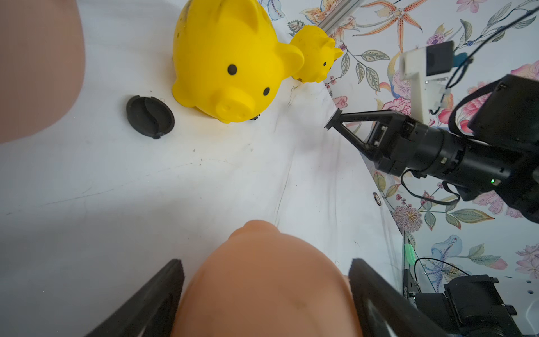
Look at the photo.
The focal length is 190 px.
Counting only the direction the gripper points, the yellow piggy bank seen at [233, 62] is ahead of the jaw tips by 9.8 centimeters.
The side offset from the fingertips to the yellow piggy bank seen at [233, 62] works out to 2.6 centimeters to the left.
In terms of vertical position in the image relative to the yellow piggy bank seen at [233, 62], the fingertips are further down.
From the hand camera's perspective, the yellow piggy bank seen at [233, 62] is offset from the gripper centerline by 8.8 centimeters up.
